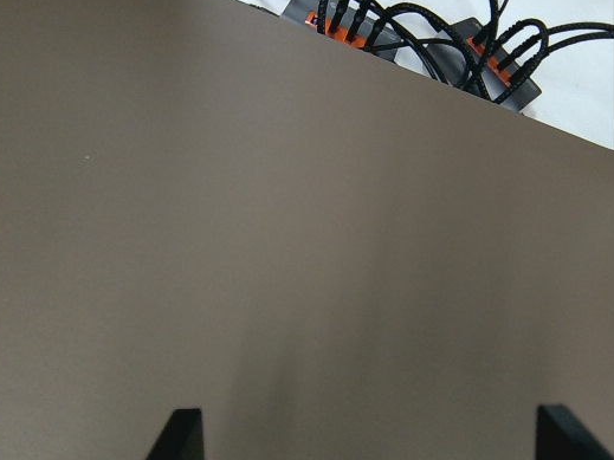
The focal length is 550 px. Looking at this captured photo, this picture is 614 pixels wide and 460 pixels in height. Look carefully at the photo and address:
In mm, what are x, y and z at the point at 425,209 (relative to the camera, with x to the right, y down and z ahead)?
(73, -12, 338)

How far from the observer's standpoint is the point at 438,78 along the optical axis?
0.42 m

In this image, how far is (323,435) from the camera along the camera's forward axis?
10.72 inches

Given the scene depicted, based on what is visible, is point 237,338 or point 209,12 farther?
point 209,12

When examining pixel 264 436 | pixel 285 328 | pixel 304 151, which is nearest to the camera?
pixel 264 436

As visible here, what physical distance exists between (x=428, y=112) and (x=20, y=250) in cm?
25.3

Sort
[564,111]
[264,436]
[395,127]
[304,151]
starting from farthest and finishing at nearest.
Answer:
[564,111] → [395,127] → [304,151] → [264,436]

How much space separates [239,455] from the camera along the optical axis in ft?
0.85

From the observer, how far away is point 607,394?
12.77 inches

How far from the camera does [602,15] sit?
22.40 inches

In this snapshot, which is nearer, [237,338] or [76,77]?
[237,338]

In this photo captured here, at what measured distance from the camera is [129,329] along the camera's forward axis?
0.878 ft

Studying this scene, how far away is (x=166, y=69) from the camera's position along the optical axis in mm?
321

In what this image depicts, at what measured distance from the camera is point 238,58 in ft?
1.10

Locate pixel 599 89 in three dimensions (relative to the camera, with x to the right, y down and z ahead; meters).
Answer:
(0.287, -0.139, 0.529)

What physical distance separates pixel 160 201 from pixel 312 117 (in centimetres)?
10.7

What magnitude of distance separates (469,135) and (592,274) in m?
0.12

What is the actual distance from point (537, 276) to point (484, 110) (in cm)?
11.9

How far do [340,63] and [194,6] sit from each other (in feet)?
0.32

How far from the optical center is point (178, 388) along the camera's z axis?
263mm

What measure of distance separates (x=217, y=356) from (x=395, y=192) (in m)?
0.14

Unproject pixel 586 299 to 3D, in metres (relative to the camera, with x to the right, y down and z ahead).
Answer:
(0.178, 0.045, 0.347)

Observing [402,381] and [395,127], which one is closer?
[402,381]
